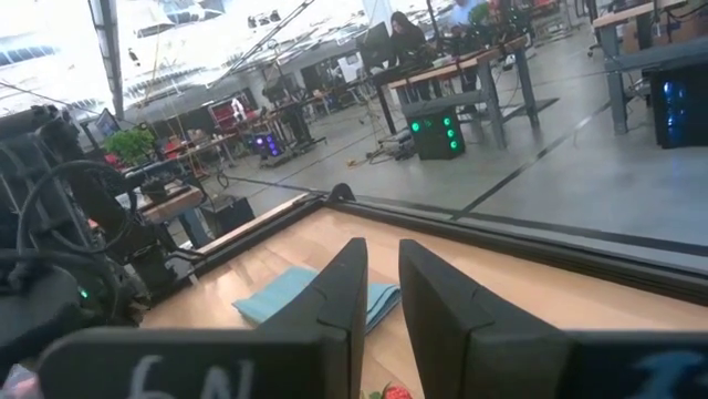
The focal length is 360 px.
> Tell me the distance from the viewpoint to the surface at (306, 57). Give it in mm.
4950 millimetres
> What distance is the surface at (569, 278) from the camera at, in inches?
13.2 inches
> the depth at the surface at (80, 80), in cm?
410.6 centimetres
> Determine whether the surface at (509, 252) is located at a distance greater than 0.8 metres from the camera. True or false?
false
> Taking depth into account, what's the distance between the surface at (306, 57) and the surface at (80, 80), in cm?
272.9 centimetres
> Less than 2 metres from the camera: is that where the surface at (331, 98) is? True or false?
false
